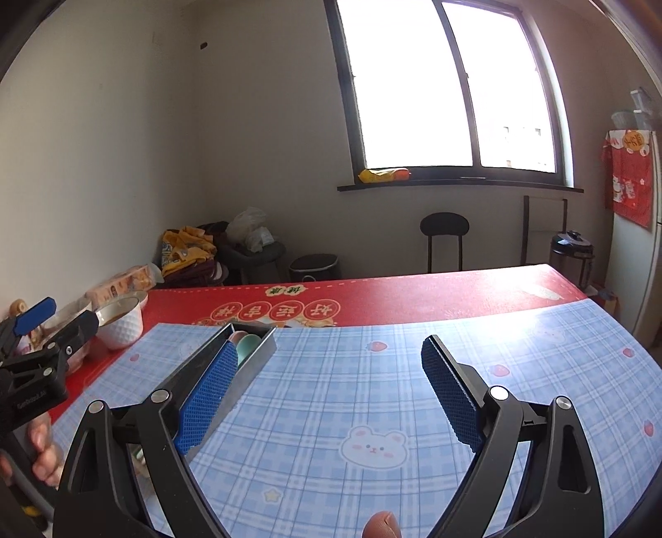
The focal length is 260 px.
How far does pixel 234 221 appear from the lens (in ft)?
3.762

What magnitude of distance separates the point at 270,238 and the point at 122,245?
65.5cm

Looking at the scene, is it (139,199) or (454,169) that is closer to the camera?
(139,199)

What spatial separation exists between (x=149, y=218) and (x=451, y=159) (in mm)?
1532

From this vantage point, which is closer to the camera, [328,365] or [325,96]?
[328,365]

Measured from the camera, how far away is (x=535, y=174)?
1.059m

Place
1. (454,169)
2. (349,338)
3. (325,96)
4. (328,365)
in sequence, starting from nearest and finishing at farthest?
(328,365), (349,338), (325,96), (454,169)

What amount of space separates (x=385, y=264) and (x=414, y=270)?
0.155m

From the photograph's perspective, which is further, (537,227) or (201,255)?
(537,227)

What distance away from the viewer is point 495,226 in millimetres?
1128

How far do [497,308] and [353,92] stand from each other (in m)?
1.276

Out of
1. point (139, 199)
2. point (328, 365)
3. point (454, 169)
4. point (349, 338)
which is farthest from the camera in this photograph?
point (454, 169)

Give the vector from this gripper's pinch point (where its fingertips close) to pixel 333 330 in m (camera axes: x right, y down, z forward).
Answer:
(0.010, 0.054, 0.287)

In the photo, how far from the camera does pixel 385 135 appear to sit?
1.200m

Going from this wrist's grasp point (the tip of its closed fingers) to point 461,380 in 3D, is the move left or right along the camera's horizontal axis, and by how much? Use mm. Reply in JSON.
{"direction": "right", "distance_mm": 45}

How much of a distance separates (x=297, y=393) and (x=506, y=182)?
1.384m

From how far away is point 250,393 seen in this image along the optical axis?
29.6 cm

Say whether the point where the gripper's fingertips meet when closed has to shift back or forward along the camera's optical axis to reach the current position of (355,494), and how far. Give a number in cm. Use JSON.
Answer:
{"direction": "forward", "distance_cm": 2.9}

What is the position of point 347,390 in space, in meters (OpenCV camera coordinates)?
(0.025, 0.139, 0.286)

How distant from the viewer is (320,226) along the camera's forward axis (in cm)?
128.8

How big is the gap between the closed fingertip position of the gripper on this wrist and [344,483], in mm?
154

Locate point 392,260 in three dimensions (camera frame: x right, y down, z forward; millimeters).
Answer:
(337, -74, 1283)

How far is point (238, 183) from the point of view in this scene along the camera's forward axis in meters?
1.275

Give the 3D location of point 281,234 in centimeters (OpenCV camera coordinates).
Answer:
(-24.0, -21.9, 133.3)

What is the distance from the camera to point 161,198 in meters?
0.977

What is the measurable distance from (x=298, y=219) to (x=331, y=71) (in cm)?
82.3

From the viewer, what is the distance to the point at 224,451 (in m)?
0.209
